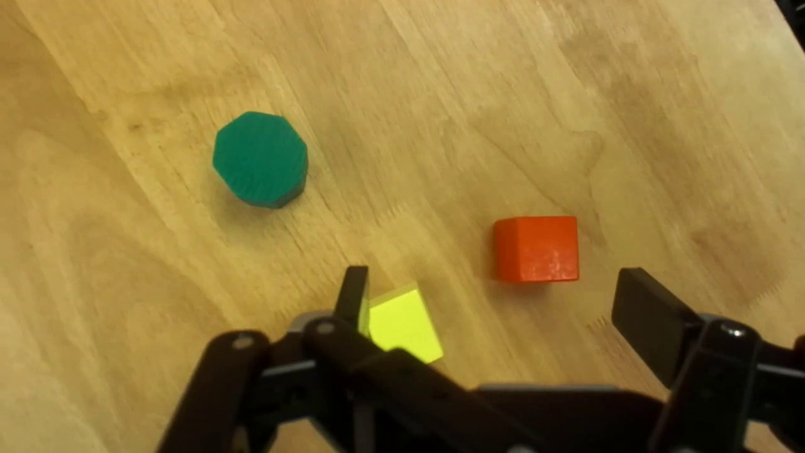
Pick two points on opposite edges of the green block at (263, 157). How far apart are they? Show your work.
Real size ≈ 3.6 cm
Edges: (228, 185), (297, 133)
Apparent size = √((297 - 228)² + (185 - 133)²) = 86 px
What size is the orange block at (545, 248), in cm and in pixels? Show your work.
Real size ≈ 4.0 cm
Edges: (496, 250), (578, 248)
Apparent size = √((578 - 496)² + (250 - 248)²) = 82 px
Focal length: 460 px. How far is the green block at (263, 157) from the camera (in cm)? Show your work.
Distance from the camera = focal length × real size / apparent size = 460 × 3.6 / 86 = 19.3 cm
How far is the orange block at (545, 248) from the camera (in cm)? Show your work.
Distance from the camera = focal length × real size / apparent size = 460 × 4.0 / 82 = 22.4 cm
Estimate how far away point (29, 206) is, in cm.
21.2
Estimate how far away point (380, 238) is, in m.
0.240
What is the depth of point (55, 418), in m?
0.210
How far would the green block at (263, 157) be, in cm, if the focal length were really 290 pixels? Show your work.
Distance from the camera = focal length × real size / apparent size = 290 × 3.6 / 86 = 12.1 cm
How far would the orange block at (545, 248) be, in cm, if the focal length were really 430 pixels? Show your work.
Distance from the camera = focal length × real size / apparent size = 430 × 4.0 / 82 = 21.0 cm
